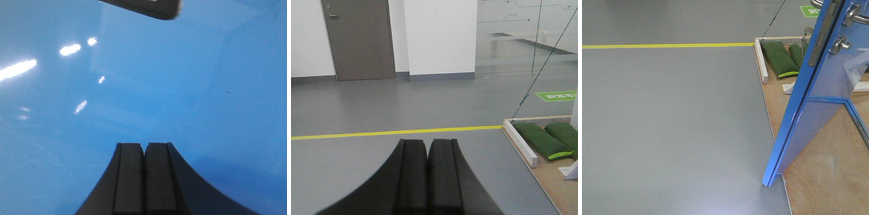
1. Is the point at (x=131, y=173) less than 5 inches from the camera? Answer yes or no.
yes
2. depth from camera for the point at (x=93, y=201)
(Unit: inches)
approximately 2.8 inches
3. Under 1 inch from the camera, the point at (x=89, y=197)? Answer yes or no.
no
4. What depth does the camera see the point at (x=223, y=195) at (inches)?
approximately 2.9 inches
5. Can you measure the point at (x=110, y=171) to the point at (x=103, y=193) (inches)?
approximately 0.5 inches
6. Tell me if the point at (x=103, y=193) is nearer to the camera than 1.7 inches. Answer yes or no.
no
7. How far from the camera would you say the point at (x=110, y=171) is (inches)?
approximately 3.5 inches
8. What depth would a depth sensor at the camera report for the point at (x=179, y=170) (inches)?
approximately 3.4 inches
